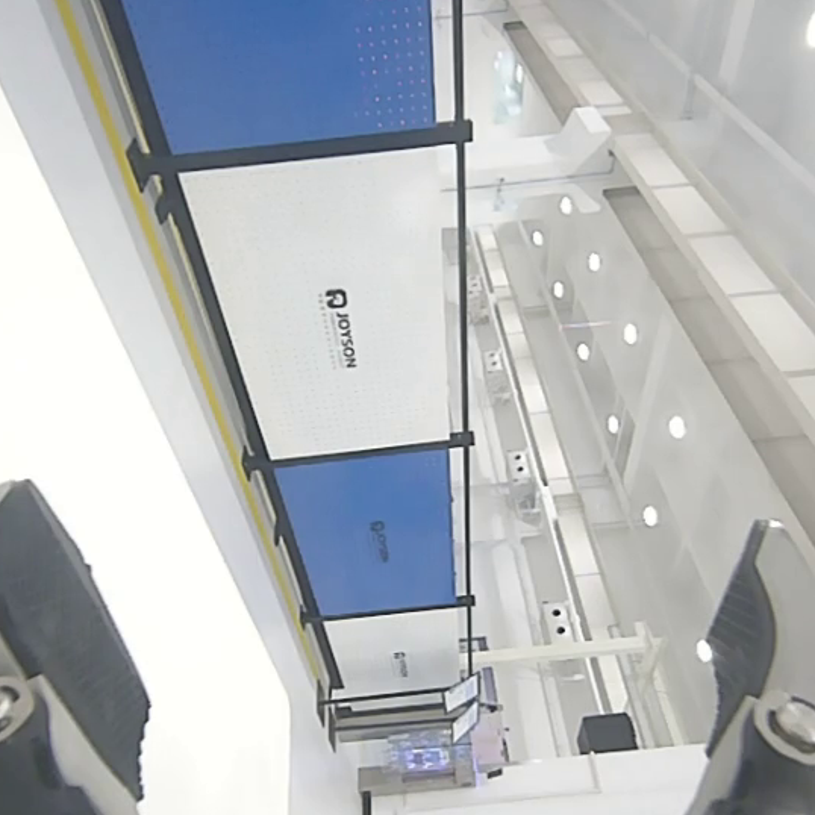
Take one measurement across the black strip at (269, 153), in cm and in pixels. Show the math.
True size ≈ 109.0 cm
Endpoints: (147, 167), (472, 130)
Size in the image = √((472 - 147)² + (167 - 130)²) = 327 px
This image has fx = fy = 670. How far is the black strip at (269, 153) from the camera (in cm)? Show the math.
Depth = focal length × true size / size in the image = 670 × 109.0 / 327 = 223.3 cm
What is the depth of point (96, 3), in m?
1.928
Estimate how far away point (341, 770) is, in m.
4.111
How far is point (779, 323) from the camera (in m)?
5.130
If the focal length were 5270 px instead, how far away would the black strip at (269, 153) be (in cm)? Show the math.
Depth = focal length × true size / size in the image = 5270 × 109.0 / 327 = 1756.7 cm
